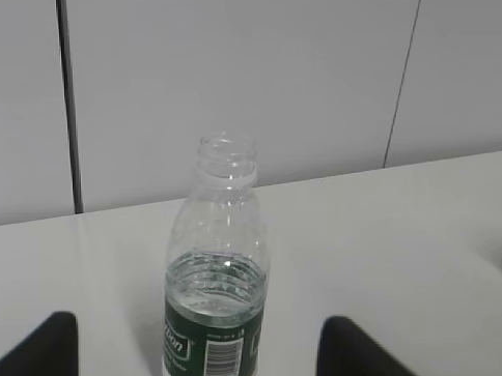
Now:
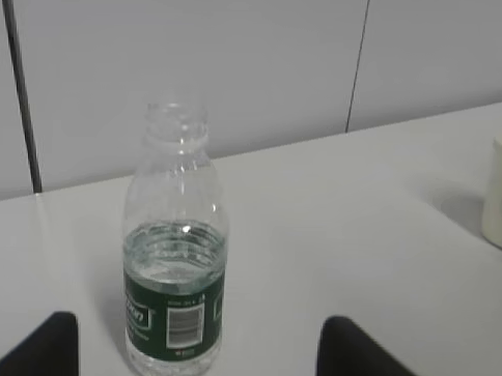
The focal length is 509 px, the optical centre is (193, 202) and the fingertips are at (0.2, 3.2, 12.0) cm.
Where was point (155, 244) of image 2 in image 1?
[195, 274]
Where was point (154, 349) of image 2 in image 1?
out of view
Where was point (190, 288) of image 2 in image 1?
[229, 321]
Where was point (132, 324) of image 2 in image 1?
[170, 353]
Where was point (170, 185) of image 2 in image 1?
[217, 219]
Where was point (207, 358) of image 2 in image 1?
out of view
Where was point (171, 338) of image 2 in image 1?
[208, 370]
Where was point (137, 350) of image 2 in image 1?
out of view
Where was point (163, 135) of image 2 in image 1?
[213, 170]
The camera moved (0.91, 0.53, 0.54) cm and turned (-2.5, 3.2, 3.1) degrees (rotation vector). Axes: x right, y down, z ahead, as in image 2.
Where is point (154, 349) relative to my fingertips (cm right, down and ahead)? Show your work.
In image 1: out of view, so can't triangulate
Estimated depth ≈ 28.9 cm
Right of the camera = (x - centre x) * depth / focal length = (154 - 193) * 28.9 / 509 = -2.2 cm
Down from the camera = (y - centre y) * depth / focal length = (349 - 202) * 28.9 / 509 = 8.3 cm
Offset = (right, down, depth) - fingertips = (-2.2, 8.3, 28.9) - (0.2, 3.2, 12.0) = (-2.4, 5.1, 16.9) cm
Would the fingertips close on that exact spot? no
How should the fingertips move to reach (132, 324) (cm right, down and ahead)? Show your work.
In image 1: (170, 353)
Lens distortion: small
Without the rotation = (170, 353) rotated by (2.5, -3.2, -3.1) degrees = (149, 331)
Disparity in x = 149 - 132 = 17 px
Pixels from centre = 149 - 193 = -44 px
Depth = (focal length * move right - pixels from centre * move ahead) / disparity = (509 * 0.91 - (-44) * 0.54) / 17 = (463.19 - (-23.76)) / 17 = 486.95 / 17 = 28.6 cm
Right of the camera = (x - centre x) * depth / focal length = (132 - 193) * 28.6 / 509 = -3.4 cm
Down from the camera = (y - centre y) * depth / focal length = (324 - 202) * 28.6 / 509 = 6.9 cm
Offset = (right, down, depth) - fingertips = (-3.4, 6.9, 28.6) - (0.2, 3.2, 12.0) = (-3.6, 3.7, 16.6) cm
Would the fingertips close on that exact spot? no
